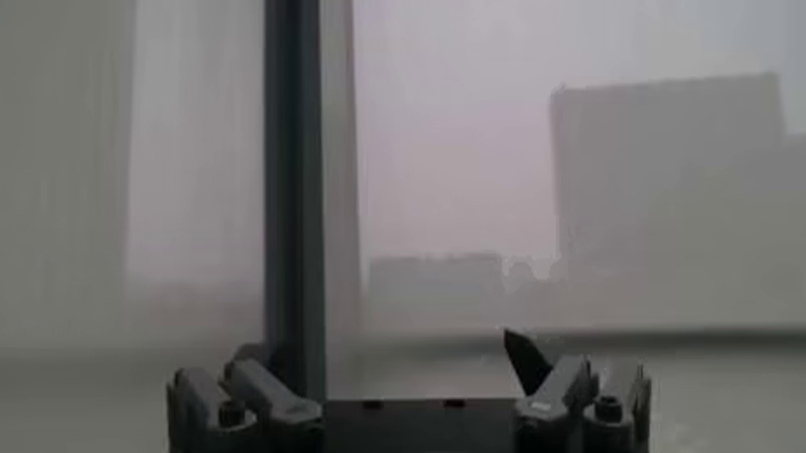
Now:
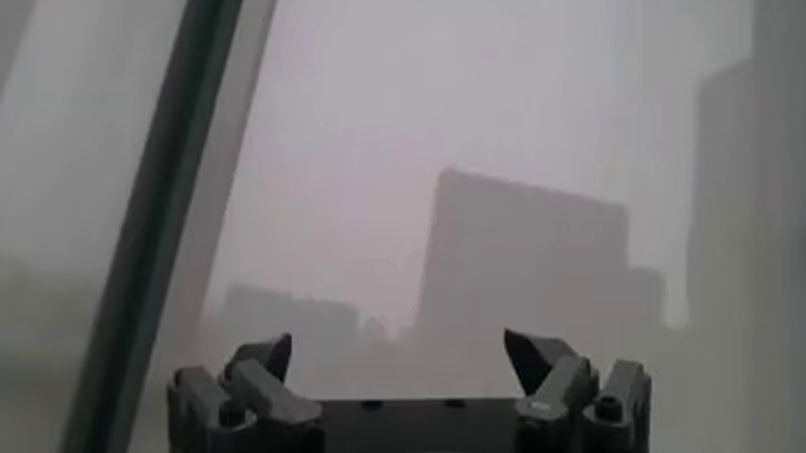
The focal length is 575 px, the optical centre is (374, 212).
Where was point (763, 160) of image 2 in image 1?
out of view
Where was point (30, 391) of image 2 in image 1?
hidden
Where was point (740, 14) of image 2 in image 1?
out of view
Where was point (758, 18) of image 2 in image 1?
out of view
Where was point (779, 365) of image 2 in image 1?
out of view
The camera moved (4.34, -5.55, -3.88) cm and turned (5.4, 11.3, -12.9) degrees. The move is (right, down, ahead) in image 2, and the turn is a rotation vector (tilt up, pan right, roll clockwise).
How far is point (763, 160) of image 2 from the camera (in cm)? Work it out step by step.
Same point in image 1: out of view, so can't triangulate
Depth by eye ≈ 113.5 cm
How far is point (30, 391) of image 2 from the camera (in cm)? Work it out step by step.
Same point in image 1: hidden, so can't triangulate
Depth by eye ≈ 89.4 cm
